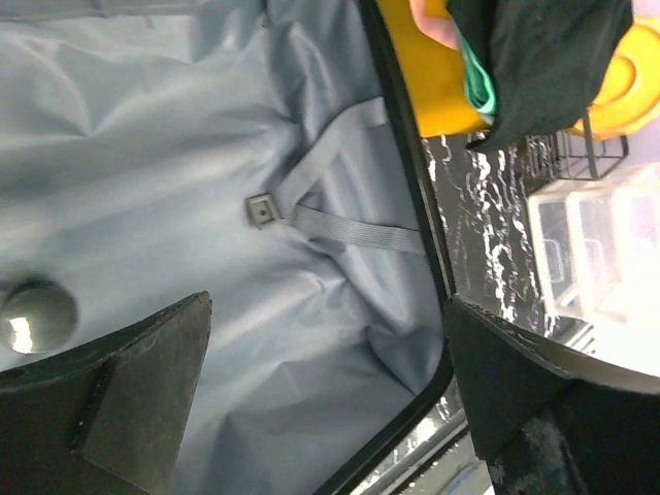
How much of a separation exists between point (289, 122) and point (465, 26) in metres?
0.18

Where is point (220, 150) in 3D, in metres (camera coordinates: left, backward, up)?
(0.095, -0.343, 0.087)

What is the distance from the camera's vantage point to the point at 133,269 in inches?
12.50

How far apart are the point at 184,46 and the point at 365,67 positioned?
15.0 cm

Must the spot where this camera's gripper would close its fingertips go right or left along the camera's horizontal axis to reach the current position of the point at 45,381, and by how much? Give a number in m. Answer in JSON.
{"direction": "left", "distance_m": 0.047}

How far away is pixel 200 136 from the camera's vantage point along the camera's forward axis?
33.5cm

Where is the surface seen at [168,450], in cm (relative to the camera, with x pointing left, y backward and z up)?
(4.5, -11.1, -5.5)

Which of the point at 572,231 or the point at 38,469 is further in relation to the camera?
the point at 572,231

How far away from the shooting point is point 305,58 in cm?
36.2

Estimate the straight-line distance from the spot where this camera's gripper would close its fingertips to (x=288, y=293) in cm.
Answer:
23.7

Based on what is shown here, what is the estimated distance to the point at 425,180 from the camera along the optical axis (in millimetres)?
364

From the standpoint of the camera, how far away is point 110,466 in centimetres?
8.2

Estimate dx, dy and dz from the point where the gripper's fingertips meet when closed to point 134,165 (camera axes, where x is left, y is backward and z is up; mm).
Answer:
(150, -159, 86)

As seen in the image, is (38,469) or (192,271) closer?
(38,469)

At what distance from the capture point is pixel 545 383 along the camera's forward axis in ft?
0.26

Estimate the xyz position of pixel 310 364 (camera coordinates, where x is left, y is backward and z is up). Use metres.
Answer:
(0.021, -0.412, -0.116)

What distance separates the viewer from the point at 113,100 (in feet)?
0.98

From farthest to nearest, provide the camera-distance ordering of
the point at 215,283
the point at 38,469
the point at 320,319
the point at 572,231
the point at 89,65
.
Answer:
the point at 572,231 → the point at 320,319 → the point at 215,283 → the point at 89,65 → the point at 38,469

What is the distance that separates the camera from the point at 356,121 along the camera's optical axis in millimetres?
366

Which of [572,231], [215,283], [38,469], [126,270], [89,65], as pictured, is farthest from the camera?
[572,231]

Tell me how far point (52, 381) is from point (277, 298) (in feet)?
1.02

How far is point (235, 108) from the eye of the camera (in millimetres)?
351

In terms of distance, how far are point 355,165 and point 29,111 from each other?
25.1cm

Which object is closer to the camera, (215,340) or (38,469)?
(38,469)

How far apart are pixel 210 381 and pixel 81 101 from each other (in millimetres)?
243

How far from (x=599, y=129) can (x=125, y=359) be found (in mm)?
813

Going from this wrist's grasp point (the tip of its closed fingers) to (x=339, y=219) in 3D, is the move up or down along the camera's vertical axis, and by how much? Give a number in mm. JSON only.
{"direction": "up", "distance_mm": 50}
